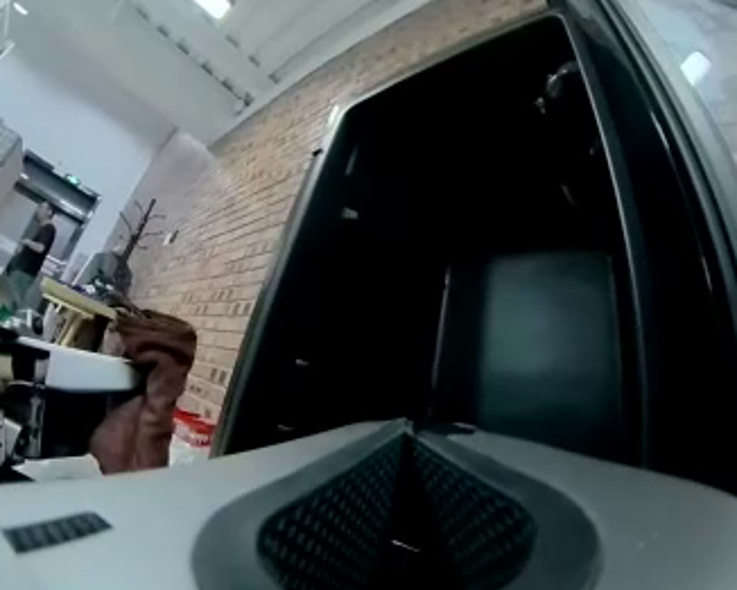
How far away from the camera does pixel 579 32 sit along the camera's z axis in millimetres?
216

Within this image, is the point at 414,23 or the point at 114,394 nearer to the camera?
the point at 114,394

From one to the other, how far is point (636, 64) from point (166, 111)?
3403 mm

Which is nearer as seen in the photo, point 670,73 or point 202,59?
point 670,73

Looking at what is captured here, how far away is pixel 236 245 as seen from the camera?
4.736ft

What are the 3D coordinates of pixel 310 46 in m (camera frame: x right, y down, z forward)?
(-0.465, -1.798, 2.104)

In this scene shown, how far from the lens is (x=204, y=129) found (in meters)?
2.732

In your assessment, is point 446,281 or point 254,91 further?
point 254,91

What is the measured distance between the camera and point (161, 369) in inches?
9.92

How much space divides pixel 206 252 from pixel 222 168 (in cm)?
82.6

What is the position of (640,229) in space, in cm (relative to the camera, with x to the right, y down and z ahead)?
(14.4, -3.1, 14.5)

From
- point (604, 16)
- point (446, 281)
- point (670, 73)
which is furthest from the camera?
point (446, 281)

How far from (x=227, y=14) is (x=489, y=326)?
282.7 centimetres

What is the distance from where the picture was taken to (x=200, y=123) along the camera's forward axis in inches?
105.78

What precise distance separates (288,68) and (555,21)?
2706 millimetres

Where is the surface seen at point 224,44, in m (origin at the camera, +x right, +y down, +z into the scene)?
(-1.199, -1.942, 2.201)

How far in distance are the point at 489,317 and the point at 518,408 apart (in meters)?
0.149

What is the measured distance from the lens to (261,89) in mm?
2536

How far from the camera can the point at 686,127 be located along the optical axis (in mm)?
88

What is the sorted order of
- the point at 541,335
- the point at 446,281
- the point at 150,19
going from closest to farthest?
1. the point at 541,335
2. the point at 446,281
3. the point at 150,19

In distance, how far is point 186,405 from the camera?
1204mm

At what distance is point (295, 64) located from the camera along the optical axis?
228.7cm

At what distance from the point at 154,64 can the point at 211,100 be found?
585 mm
